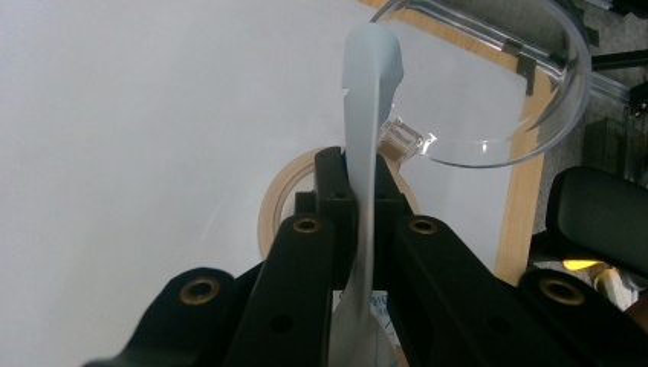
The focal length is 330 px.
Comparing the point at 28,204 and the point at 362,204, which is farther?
the point at 28,204

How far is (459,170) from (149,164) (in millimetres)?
253

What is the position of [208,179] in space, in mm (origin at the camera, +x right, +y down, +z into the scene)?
(-84, -2, 246)

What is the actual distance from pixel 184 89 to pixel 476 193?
25.9 centimetres

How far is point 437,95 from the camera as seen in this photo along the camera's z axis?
306 mm

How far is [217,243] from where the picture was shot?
237 millimetres

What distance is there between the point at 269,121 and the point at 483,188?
196 millimetres

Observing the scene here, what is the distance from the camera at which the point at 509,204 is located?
0.30 metres

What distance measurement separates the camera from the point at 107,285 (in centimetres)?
21.8

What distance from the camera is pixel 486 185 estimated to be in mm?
295

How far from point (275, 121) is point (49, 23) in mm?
185

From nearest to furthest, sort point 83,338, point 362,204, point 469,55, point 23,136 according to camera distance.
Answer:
point 362,204 → point 83,338 → point 23,136 → point 469,55

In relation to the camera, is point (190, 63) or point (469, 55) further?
point (469, 55)

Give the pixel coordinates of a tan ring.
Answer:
(278, 196)

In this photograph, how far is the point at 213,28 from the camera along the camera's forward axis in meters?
0.27

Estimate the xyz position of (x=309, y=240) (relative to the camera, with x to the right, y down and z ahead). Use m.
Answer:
(-0.003, 0.013, 0.074)

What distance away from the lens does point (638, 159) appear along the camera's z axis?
1222 mm

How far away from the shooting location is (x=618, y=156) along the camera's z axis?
120.8cm
